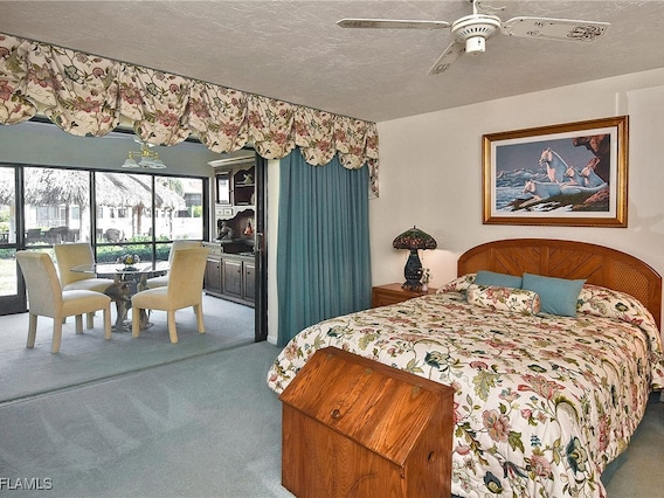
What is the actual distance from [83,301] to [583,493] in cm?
452

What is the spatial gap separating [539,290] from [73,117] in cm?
346

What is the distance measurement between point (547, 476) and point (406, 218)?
336cm

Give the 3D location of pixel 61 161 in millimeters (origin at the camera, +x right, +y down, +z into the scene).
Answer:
(-3808, -1227, 6292)

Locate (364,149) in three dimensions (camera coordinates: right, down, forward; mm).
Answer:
(361, -1114, 4866)

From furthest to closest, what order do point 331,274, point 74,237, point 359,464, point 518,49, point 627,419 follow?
1. point 74,237
2. point 331,274
3. point 518,49
4. point 627,419
5. point 359,464

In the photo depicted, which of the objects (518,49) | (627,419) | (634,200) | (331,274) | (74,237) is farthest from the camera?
(74,237)

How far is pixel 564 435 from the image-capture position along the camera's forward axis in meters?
1.73

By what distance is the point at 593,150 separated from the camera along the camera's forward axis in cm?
342

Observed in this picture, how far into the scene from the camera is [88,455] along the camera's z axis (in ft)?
8.30

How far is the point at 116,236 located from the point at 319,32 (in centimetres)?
569

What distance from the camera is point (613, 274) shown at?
333 centimetres

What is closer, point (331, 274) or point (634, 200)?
point (634, 200)

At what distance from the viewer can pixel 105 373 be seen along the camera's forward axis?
3.80m

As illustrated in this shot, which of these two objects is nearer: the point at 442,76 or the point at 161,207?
the point at 442,76

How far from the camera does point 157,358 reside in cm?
422

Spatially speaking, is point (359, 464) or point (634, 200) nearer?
point (359, 464)

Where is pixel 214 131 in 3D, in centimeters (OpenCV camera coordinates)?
(-95, -95, 356)

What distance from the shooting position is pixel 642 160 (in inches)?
126

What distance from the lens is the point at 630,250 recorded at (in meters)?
3.27

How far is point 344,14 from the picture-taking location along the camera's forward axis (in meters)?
2.31

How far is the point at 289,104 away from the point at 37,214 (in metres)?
4.41

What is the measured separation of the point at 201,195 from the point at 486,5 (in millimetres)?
6502
